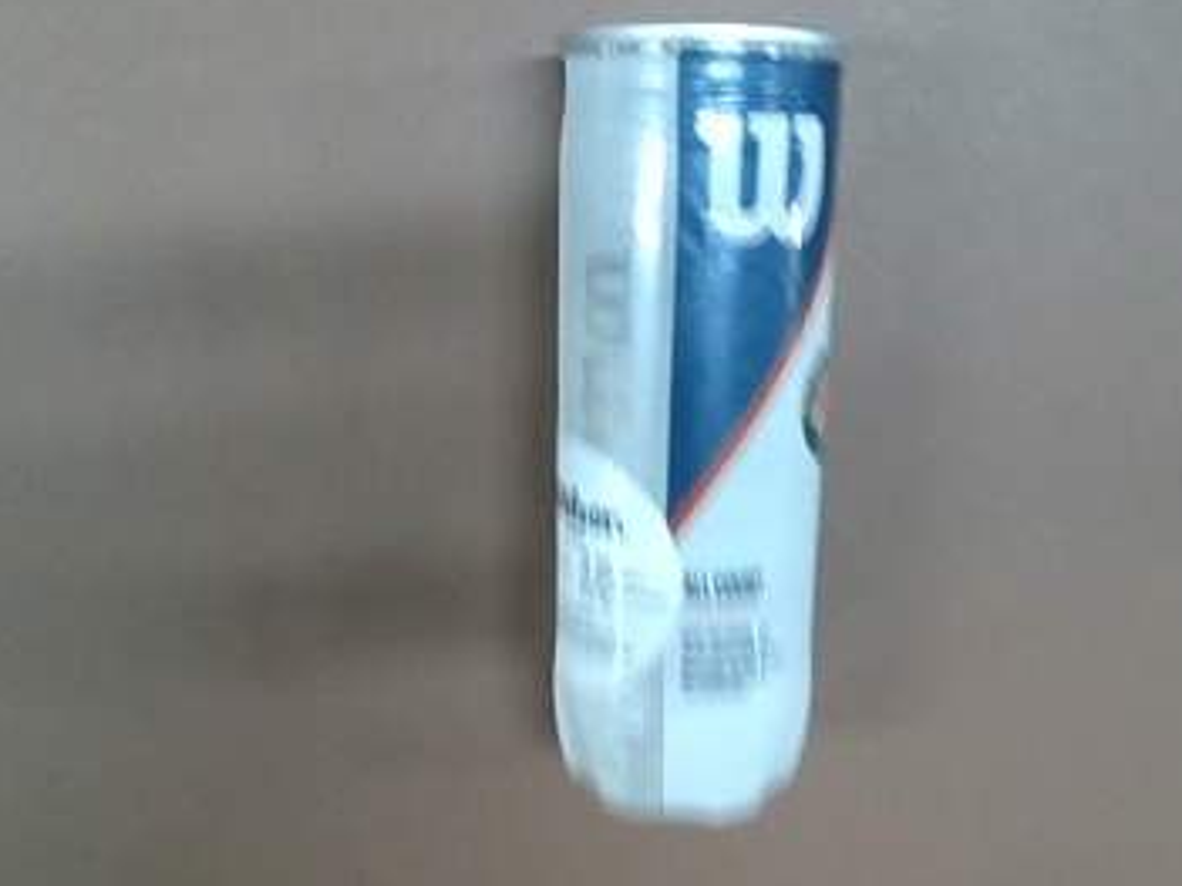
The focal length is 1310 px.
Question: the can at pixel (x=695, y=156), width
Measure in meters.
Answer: 0.070 meters.

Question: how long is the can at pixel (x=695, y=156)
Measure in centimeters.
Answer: 21.0 centimeters.

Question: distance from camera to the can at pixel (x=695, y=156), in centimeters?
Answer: 31.1 centimeters.

